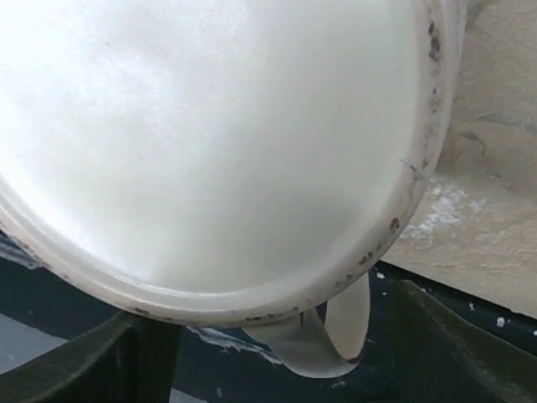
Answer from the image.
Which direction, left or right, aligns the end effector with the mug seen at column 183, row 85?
left
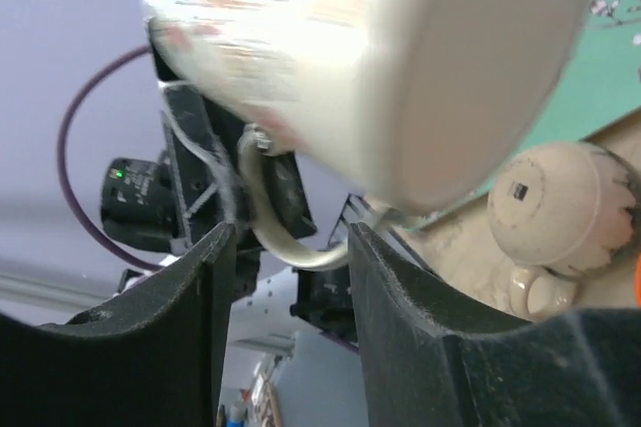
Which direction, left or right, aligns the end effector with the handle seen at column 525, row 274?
right
